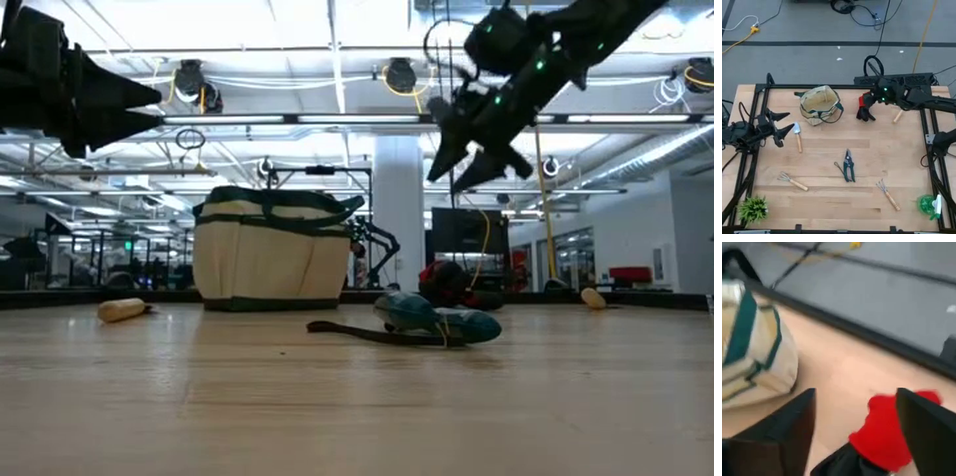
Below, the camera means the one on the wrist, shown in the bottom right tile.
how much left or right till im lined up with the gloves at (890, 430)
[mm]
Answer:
For the gloves at (890, 430): 43 mm to the right.
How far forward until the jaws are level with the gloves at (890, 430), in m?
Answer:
Around 0.072 m to go.
